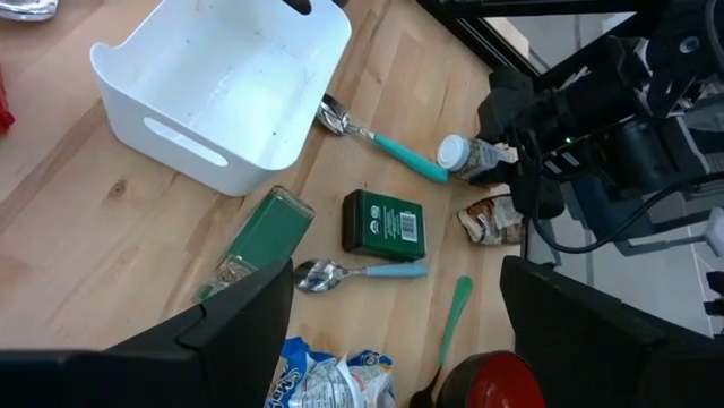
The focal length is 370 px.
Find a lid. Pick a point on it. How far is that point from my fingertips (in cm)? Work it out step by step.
Where the fingertips would meet: at (399, 271), depth ≈ 11.0 cm
Lid: at (454, 151), depth ≈ 43.5 cm
Ahead = object depth − fingertip depth = 43.5 − 11.0 = 32.5 cm
Right of the fingertips ≈ 9.5 cm
Down from the fingertips ≈ -8.6 cm
Distance = √(ahead² + right² + down²) = √(32.5² + 9.5² + (-8.6)²) = 34.9 cm
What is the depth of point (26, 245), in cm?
23.1
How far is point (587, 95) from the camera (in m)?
0.346
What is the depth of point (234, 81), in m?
0.347
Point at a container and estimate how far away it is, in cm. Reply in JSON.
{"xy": [215, 77], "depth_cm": 33.7}
